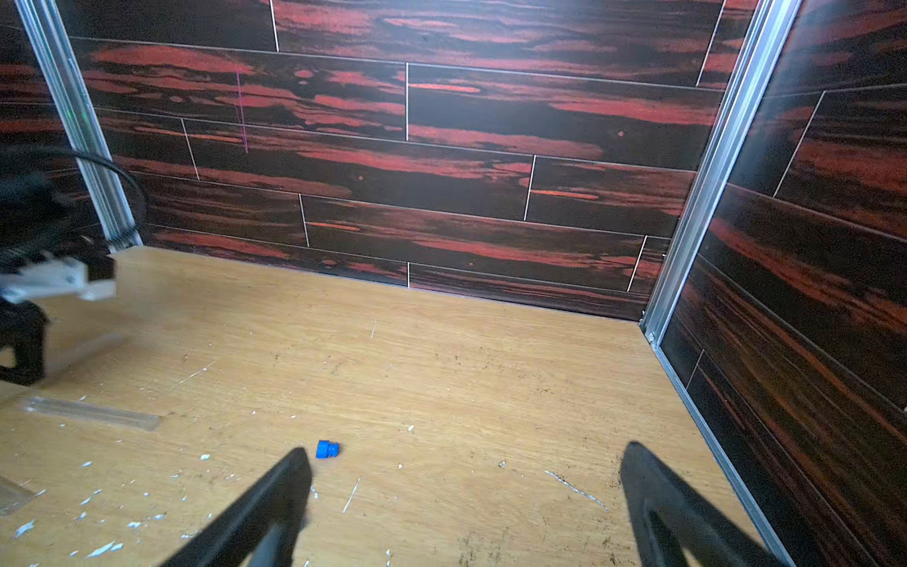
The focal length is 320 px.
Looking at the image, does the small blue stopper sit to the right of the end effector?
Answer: no
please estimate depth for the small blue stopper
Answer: Maybe 0.332 m.
